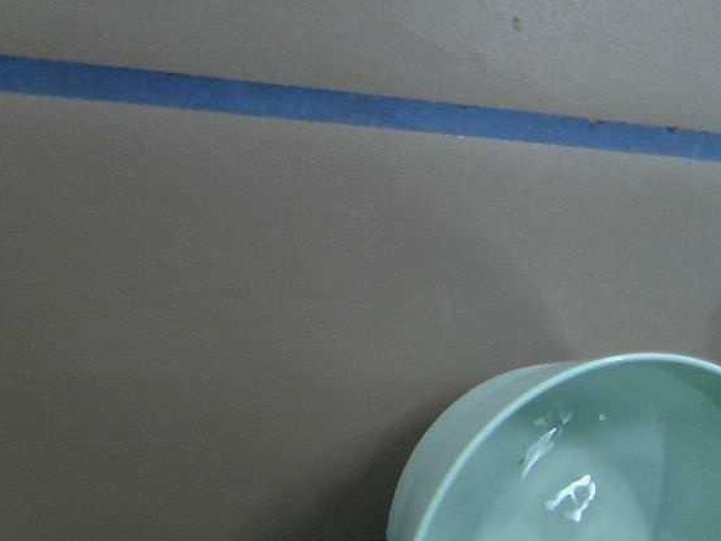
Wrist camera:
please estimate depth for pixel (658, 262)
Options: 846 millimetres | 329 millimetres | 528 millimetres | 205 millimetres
205 millimetres

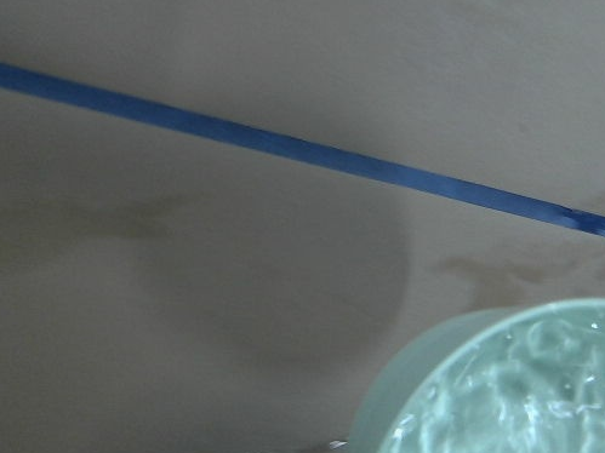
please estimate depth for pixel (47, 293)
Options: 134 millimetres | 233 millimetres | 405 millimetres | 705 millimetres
233 millimetres

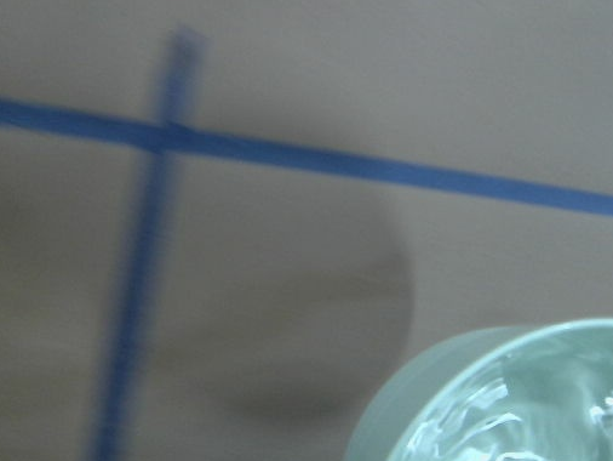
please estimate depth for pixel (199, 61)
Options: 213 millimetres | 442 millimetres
213 millimetres

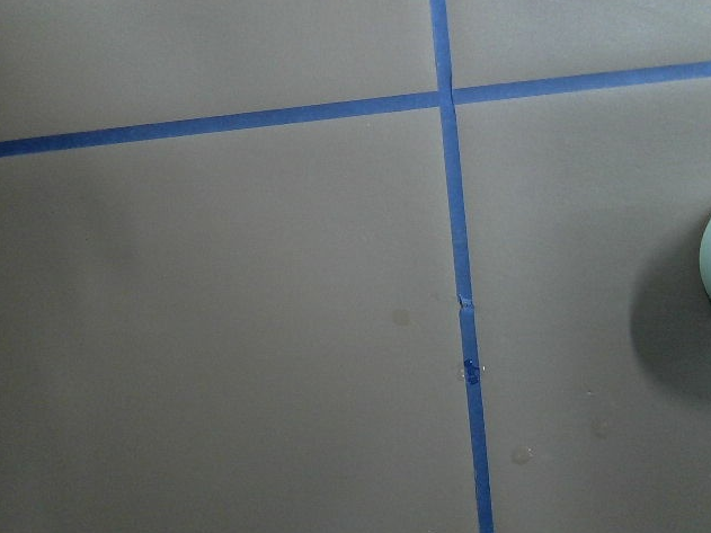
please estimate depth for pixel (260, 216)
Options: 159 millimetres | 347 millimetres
347 millimetres

